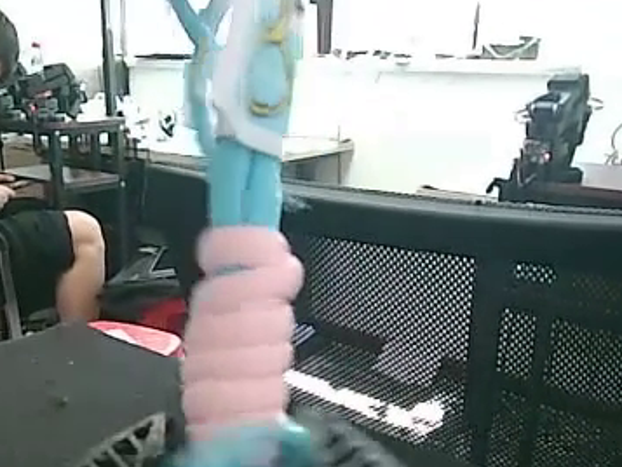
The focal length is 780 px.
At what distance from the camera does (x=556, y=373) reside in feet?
1.757

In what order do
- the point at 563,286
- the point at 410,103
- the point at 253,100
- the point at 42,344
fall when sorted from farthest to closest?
the point at 410,103, the point at 42,344, the point at 563,286, the point at 253,100

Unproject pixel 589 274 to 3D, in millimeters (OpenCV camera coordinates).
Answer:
(171, 26, 498)

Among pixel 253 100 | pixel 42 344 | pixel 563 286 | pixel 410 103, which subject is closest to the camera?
pixel 253 100

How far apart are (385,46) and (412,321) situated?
2088 millimetres

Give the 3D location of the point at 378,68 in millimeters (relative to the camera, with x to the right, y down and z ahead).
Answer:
(211, -515, 2554)

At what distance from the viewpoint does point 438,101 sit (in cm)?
243.2

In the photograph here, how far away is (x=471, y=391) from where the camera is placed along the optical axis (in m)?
0.564

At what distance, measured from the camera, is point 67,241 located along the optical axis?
5.960 ft

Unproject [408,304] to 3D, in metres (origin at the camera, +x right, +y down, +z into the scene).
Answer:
(0.069, 0.050, 0.561)

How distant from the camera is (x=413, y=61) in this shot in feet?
8.138

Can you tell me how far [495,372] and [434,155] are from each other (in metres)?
1.932

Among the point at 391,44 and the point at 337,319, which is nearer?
the point at 337,319

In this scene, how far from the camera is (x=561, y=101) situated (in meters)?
1.219

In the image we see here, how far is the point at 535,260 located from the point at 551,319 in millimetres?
46

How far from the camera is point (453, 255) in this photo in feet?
1.722

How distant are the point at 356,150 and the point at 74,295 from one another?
1136 mm

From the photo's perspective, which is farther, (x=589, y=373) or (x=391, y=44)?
(x=391, y=44)

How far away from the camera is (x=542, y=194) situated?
50.92 inches

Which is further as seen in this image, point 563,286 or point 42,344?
point 42,344

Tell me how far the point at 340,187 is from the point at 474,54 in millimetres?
1861

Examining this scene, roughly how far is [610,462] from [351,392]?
0.188 metres

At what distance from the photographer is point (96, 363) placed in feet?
2.180
